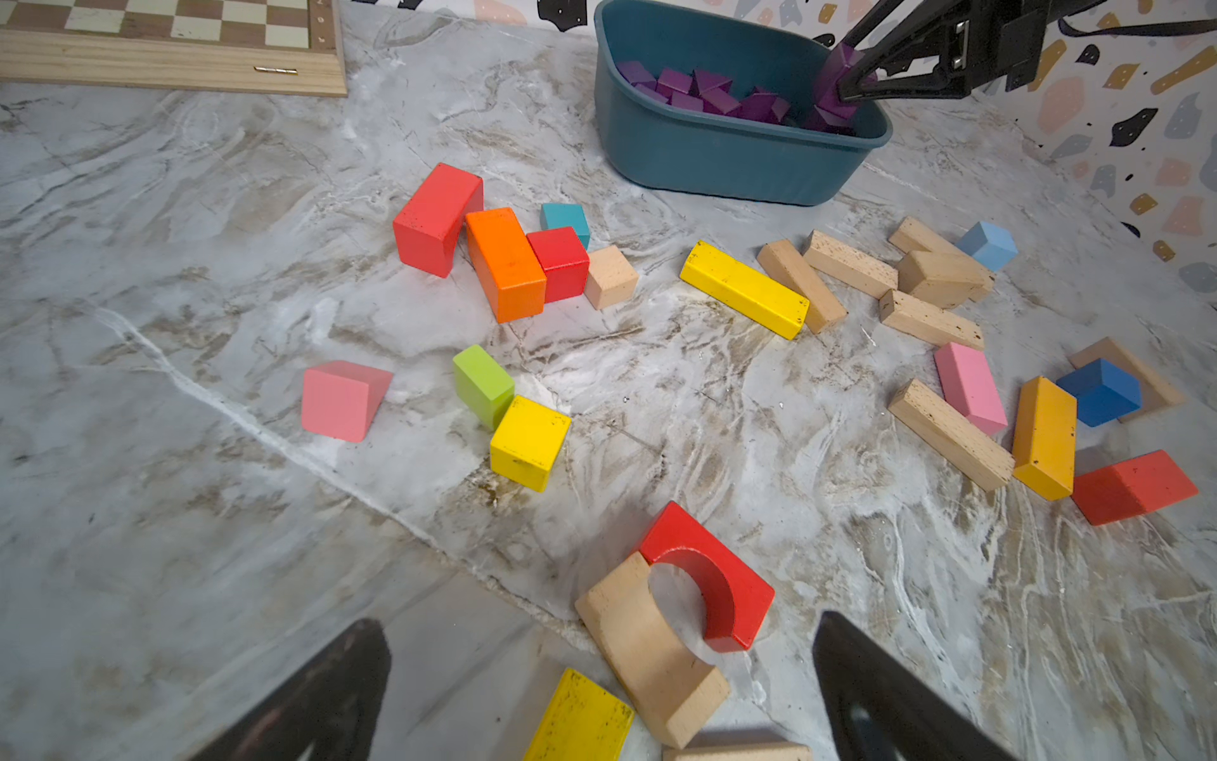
Prompt: Camera-to-purple brick near <674, 83> range?
Response: 38.0 centimetres

Prompt: Can you tell whether the plain tan wooden cube near <610, 286> is broader than 6 centimetres?
Response: no

Prompt: Guess how far the red arch near <678, 543> is from the lens.
Response: 18.5 centimetres

